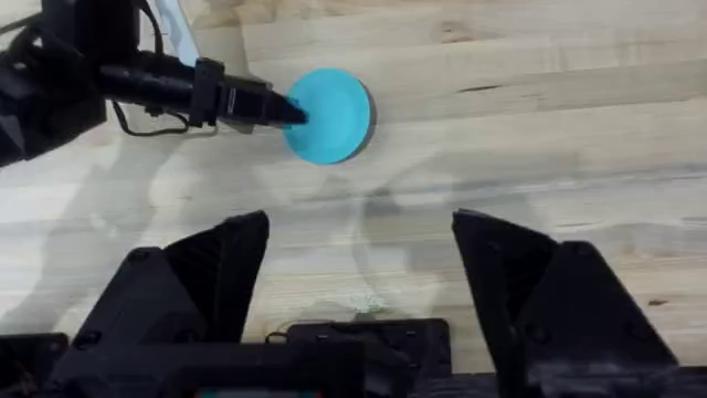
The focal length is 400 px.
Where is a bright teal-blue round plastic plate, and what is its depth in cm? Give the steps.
Pixel: (329, 94)
Edge pixels: (323, 164), (332, 68)
Size in pixels = sqrt((332 - 323)^2 + (164 - 68)^2) = 96 px
Real size: about 11.4 cm
Depth = focal length * real size / size in pixels = 400 * 11.4 / 96 = 47.5 cm
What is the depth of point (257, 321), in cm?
51.4
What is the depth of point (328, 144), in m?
0.486
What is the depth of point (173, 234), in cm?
52.1
